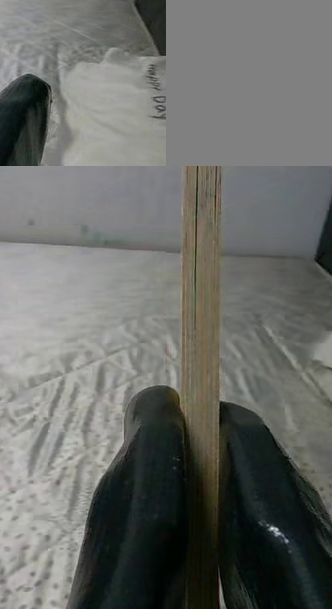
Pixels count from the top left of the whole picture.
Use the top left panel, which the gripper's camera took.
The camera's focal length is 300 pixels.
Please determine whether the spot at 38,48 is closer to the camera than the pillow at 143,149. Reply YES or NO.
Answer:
NO
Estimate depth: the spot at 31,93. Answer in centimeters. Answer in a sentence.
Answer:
The z-distance from the camera to the spot at 31,93 is 8.6 cm.
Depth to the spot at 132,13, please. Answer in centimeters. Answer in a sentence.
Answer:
The camera is separated from the spot at 132,13 by 127.4 cm.
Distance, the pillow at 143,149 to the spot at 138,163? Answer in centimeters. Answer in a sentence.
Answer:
The vector from the pillow at 143,149 to the spot at 138,163 has a length of 2.3 cm.
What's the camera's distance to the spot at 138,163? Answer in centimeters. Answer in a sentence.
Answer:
Along the camera's viewing axis, the spot at 138,163 is 39.9 cm out.
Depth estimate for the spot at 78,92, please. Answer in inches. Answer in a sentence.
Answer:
The distance between the lens and the spot at 78,92 is 23.5 in.
